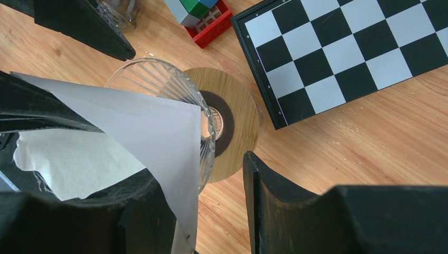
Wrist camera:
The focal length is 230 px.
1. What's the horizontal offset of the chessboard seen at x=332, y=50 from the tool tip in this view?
Right by 13.6 centimetres.
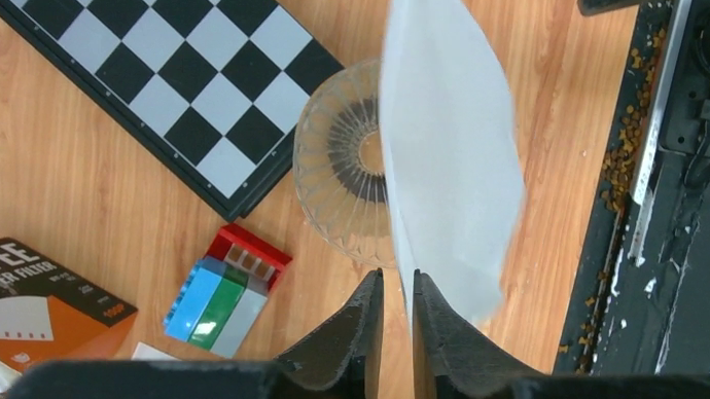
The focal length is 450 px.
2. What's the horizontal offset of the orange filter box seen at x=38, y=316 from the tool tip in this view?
Left by 27.7 centimetres.
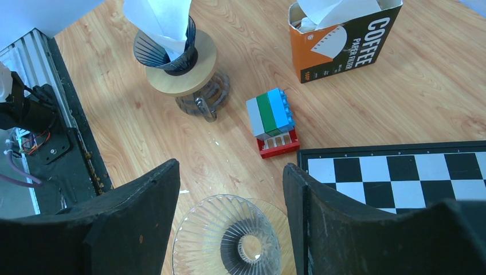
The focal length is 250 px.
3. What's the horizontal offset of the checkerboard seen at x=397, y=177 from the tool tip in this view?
Right by 21.9 centimetres.
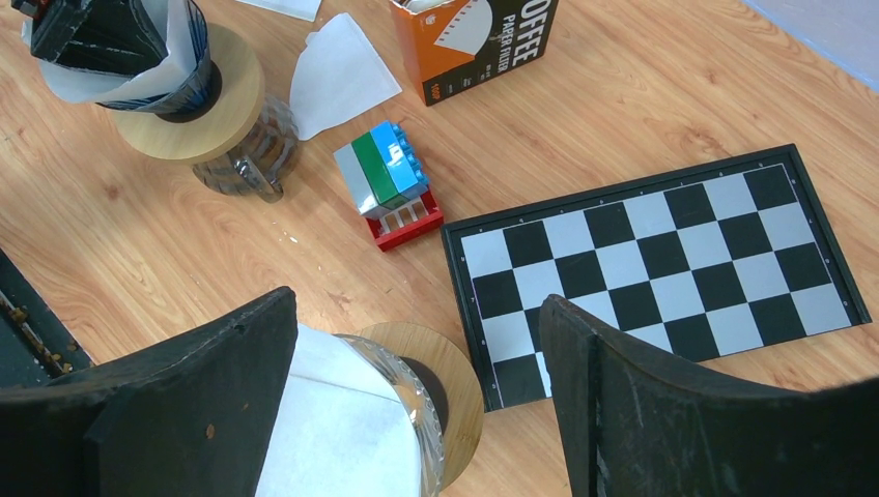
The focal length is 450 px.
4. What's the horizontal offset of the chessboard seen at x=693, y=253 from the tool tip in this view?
Right by 22.2 centimetres.
